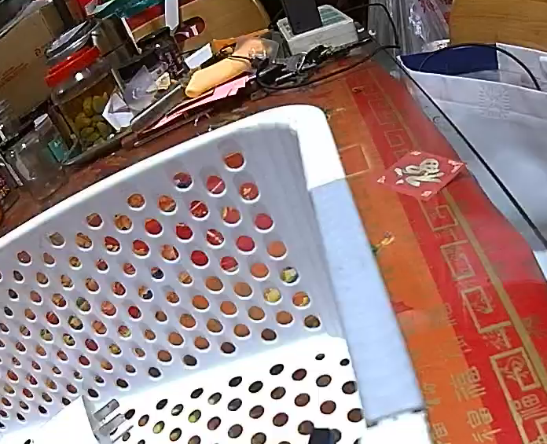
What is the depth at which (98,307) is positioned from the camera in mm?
237

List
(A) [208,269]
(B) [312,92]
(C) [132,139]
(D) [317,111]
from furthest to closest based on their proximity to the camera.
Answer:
(C) [132,139] > (B) [312,92] > (A) [208,269] > (D) [317,111]

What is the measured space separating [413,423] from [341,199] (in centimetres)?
6.7

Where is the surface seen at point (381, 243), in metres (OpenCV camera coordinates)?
(0.068, 0.013, 0.300)

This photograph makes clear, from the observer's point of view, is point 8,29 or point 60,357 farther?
point 8,29

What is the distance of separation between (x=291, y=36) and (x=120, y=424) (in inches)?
22.72

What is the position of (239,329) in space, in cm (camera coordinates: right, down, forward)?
(-1.8, 5.5, 24.5)

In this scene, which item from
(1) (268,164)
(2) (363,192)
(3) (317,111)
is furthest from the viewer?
(2) (363,192)

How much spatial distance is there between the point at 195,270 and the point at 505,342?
0.506 ft

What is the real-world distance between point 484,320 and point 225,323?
13.3 cm

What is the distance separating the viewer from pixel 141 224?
21.6 centimetres

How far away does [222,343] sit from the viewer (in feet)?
0.805

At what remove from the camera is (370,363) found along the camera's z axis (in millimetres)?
81

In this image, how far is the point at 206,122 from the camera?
605mm

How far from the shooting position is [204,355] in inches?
9.82

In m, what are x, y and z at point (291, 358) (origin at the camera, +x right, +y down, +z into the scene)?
(0.009, 0.069, 0.238)

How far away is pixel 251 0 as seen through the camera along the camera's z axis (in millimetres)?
993

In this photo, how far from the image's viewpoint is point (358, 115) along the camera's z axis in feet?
1.533

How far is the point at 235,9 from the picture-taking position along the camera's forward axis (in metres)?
1.009

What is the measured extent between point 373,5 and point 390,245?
63.5 cm

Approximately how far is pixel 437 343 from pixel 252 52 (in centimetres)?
53.3

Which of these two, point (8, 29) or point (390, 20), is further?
point (8, 29)
